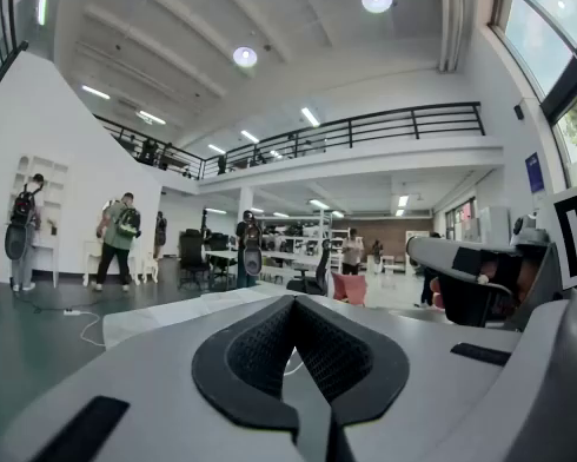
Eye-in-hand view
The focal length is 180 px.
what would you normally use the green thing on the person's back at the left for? carrying your stuff around
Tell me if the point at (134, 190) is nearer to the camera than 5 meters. yes
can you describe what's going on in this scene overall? it's a big, bright indoor workspace with white walls, a high ceiling and an upper level overlooking the floor. a few people are standing around, some with gear on their backs, and there are desks, chairs and shelves further back. a dark gripper sits up close at the bottom of the view.
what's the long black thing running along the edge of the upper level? a metal railing
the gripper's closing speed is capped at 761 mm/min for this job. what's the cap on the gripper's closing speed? the closing speed is capped at 761 mm/min.
